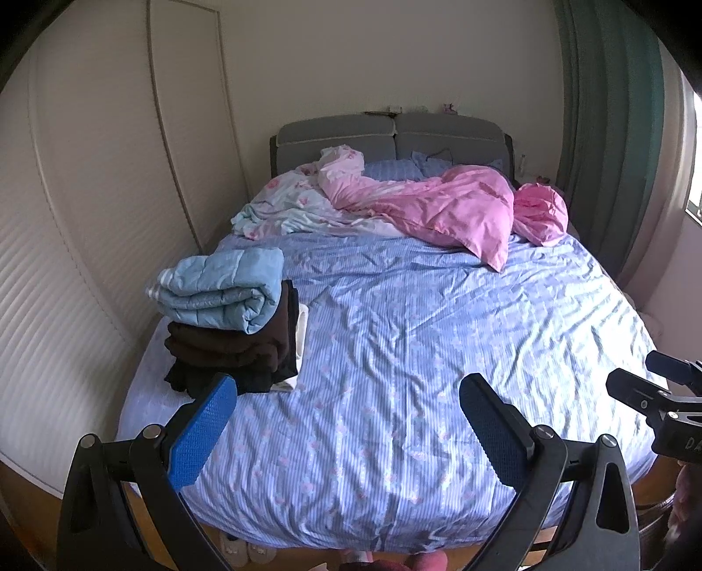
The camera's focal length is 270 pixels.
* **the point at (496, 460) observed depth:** 7 centimeters
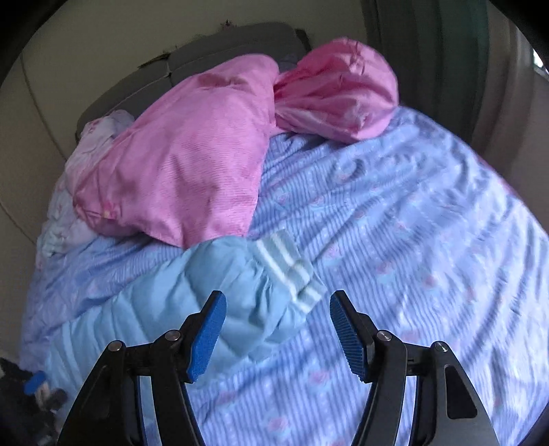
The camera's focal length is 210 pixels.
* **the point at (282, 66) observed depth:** 94 centimeters
